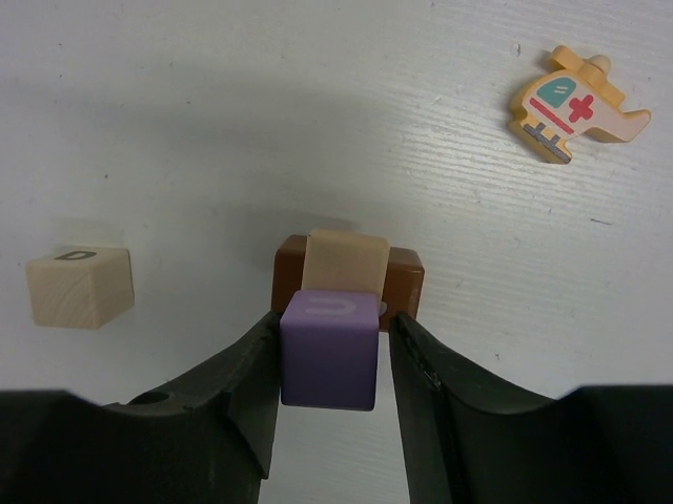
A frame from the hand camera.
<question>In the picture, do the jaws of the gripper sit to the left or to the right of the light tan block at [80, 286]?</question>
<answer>Right</answer>
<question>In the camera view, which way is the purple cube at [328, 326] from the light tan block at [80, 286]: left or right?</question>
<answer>Right</answer>
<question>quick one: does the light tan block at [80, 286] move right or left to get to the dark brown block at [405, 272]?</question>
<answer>Right</answer>
